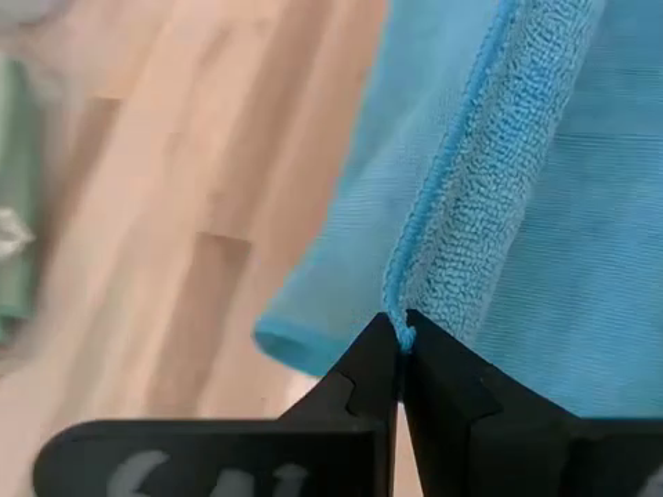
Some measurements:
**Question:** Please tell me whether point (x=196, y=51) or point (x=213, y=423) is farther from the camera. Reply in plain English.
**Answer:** Of point (x=196, y=51) and point (x=213, y=423), the one sitting further away is point (x=196, y=51).

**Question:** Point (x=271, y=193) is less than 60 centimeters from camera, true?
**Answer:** Yes.

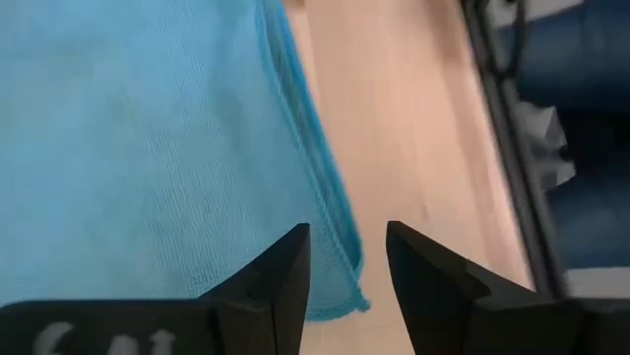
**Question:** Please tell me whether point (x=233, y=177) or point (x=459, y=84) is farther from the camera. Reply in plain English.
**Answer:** Of point (x=233, y=177) and point (x=459, y=84), the one sitting further away is point (x=459, y=84).

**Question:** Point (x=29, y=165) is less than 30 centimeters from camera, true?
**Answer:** Yes.

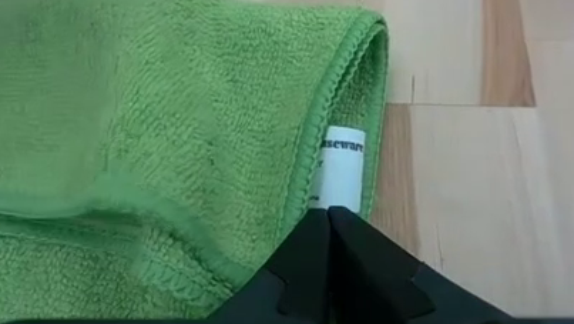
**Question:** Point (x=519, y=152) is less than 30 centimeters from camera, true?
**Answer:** Yes.

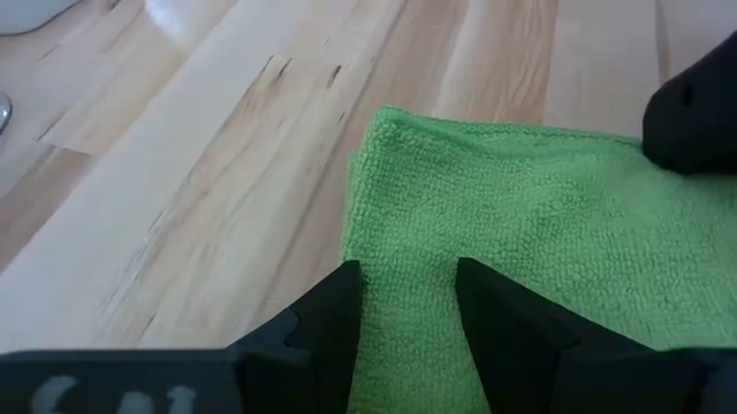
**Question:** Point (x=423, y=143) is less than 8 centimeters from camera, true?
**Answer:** No.

